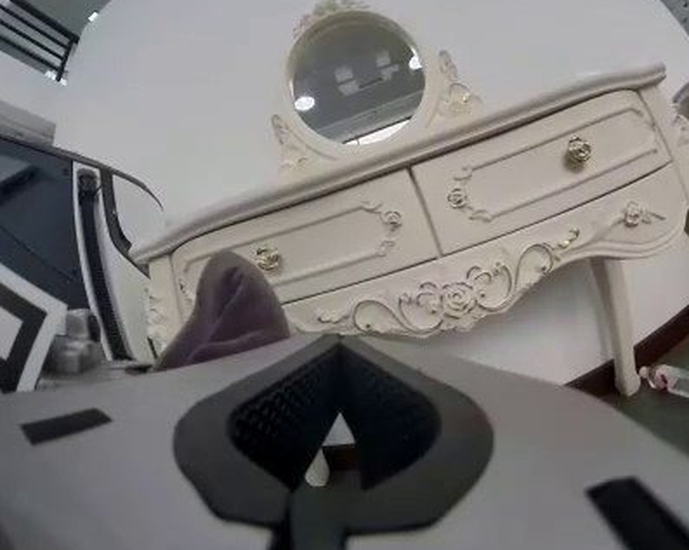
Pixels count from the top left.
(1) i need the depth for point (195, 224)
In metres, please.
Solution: 0.338 m
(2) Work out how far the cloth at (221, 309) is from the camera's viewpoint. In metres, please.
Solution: 0.173 m
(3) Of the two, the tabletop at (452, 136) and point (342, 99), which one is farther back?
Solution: Point (342, 99)
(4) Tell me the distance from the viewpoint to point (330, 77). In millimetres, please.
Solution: 723 mm
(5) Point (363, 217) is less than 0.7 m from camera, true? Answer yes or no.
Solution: Yes
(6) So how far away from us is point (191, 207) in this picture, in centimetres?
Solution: 83.8 cm
